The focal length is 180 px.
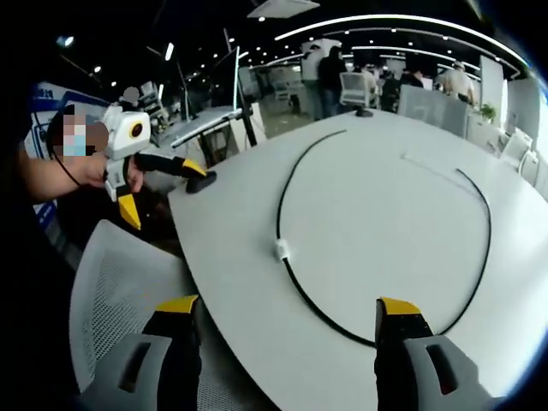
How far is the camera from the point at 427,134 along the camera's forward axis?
549 mm

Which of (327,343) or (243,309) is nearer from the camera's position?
(327,343)

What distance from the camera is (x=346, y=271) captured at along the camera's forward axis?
0.750 feet

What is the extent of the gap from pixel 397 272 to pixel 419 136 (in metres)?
0.652

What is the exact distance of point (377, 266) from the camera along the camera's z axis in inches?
8.71

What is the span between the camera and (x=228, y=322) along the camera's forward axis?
0.200 meters

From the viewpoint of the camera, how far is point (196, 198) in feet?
1.440

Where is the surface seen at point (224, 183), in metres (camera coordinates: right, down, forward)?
(-0.155, -0.079, 0.464)

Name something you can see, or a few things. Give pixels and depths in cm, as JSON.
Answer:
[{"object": "gland", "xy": [279, 252], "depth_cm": 26.2}]

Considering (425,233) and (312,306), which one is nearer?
(312,306)

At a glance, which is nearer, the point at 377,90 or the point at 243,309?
the point at 243,309

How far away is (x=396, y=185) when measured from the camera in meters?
0.340

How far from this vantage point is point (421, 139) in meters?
0.509

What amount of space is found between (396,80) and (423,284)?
2.660m

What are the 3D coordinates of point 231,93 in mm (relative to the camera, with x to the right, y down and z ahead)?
(-173, -405, 500)

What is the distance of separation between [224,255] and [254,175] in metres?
0.247

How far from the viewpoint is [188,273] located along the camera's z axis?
29.1 cm

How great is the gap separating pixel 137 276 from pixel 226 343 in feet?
0.567
